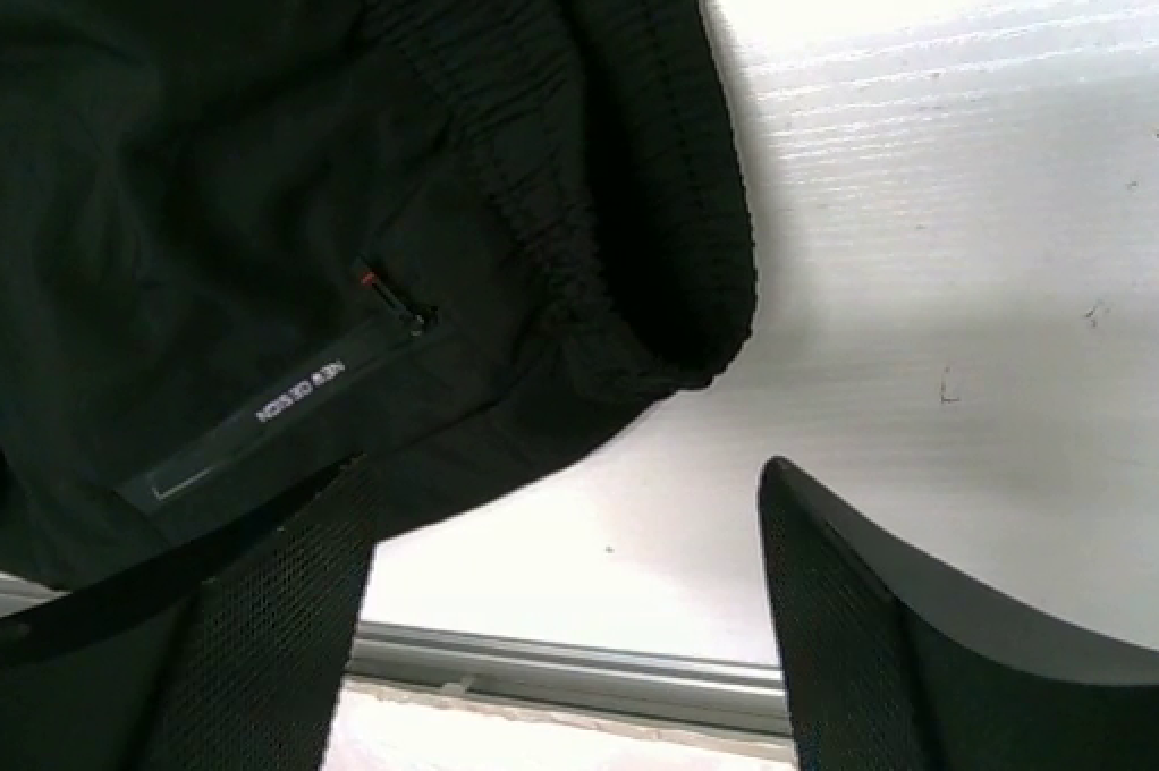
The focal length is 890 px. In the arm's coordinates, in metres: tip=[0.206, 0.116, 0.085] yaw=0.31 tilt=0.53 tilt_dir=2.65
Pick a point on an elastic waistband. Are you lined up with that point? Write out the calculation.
Elastic waistband: pixel (536, 87)
Where the gripper would land: (679, 324)
Error right in the picture ≈ -0.033 m
Error up in the picture ≈ 0.049 m
Picture right, in the arm's axes = (cos(yaw), sin(yaw)) = (cos(0.31), sin(0.31)) = (0.952, 0.305)
Picture up, in the arm's axes = (-sin(yaw), cos(yaw)) = (-0.305, 0.952)
Move = error right · picture right + error up · picture up = -0.033 · (0.952, 0.305) + 0.049 · (-0.305, 0.952) = (-0.046, 0.037) m
New position = tip + move = (0.206, 0.116) + (-0.046, 0.037) = (0.160, 0.153) m
Distance to move = √((-0.046)² + 0.037²) = 0.059 m
Lined up (within 0.02 m)? 0.059 ≥ 0.02, so no
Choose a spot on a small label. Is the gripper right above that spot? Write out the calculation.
Small label: pixel (298, 397)
Where the gripper would land: (679, 324)
Error right in the picture ≈ -0.110 m
Error up in the picture ≈ -0.043 m
Picture right, in the arm's axes = (cos(yaw), sin(yaw)) = (cos(0.31), sin(0.31)) = (0.952, 0.305)
Picture up, in the arm's axes = (-sin(yaw), cos(yaw)) = (-0.305, 0.952)
Move = error right · picture right + error up · picture up = -0.110 · (0.952, 0.305) + (-0.043) · (-0.305, 0.952) = (-0.092, -0.074) m
New position = tip + move = (0.206, 0.116) + (-0.092, -0.074) = (0.114, 0.042) m
Distance to move = √((-0.092)² + (-0.074)²) = 0.118 m
Lined up (within 0.02 m)? 0.118 ≥ 0.02, so no
